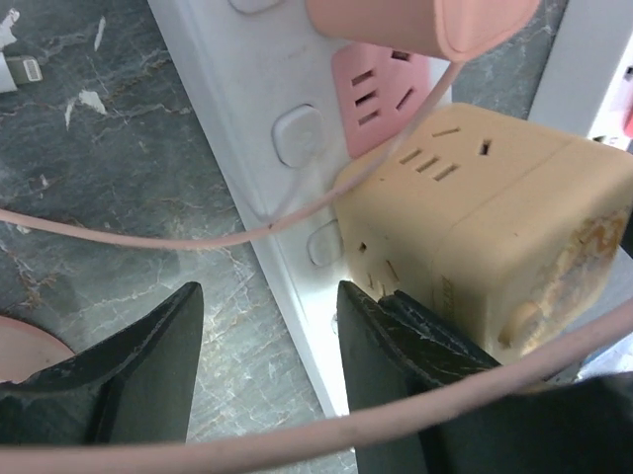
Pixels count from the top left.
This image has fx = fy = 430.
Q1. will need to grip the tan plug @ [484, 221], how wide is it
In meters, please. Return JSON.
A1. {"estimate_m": 0.071}

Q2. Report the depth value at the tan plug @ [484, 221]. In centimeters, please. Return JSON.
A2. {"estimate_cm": 9.5}

